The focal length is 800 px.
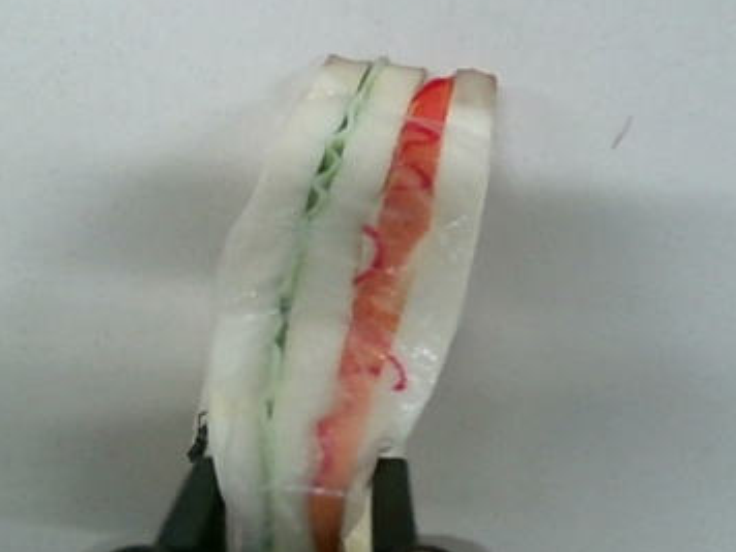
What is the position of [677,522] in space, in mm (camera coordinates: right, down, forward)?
(96, 76, 252)

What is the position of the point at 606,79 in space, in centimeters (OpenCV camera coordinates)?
(6.4, -5.3, 21.5)

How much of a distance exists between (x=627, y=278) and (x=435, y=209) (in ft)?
0.31

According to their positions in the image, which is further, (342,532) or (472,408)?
(472,408)

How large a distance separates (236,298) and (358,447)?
0.04 m

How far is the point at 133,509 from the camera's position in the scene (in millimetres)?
234

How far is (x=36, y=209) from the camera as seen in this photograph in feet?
0.69

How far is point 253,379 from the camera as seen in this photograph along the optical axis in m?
0.15

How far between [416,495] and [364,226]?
114 millimetres

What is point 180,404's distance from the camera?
0.745ft

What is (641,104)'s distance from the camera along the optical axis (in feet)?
0.71

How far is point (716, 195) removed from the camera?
226 mm

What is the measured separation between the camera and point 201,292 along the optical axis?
219 mm

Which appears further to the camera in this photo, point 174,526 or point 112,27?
point 112,27

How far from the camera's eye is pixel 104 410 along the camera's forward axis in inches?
8.87

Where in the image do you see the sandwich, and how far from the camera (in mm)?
(348, 335), 151 mm

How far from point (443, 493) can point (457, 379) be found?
0.04 m

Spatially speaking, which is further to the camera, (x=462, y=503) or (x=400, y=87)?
(x=462, y=503)
